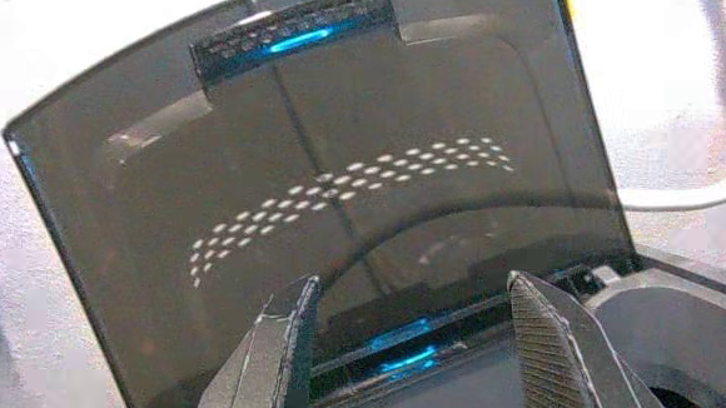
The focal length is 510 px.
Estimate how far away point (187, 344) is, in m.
0.38
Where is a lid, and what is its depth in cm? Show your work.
Position in the image: (376, 128)
Endpoints: (73, 276), (578, 64)
Apparent size = √((578 - 73)² + (276 - 64)²) = 548 px
True size ≈ 40.8 cm
Depth = focal length · true size / apparent size = 510 · 40.8 / 548 = 38.0 cm
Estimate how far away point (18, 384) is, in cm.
49.5
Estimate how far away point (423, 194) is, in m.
0.39
